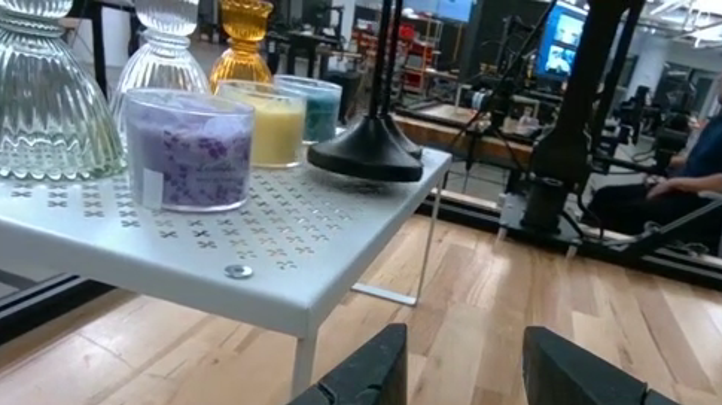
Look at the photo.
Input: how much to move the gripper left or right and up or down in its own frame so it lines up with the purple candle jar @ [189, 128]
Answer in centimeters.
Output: left 11.4 cm, up 4.3 cm
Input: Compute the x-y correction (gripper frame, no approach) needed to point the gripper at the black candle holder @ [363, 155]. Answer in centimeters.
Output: left 5.2 cm, up 2.1 cm
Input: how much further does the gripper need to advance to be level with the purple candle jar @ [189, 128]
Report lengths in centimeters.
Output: 11.8 cm
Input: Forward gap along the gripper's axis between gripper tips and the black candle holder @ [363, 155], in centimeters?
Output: 20.9 cm
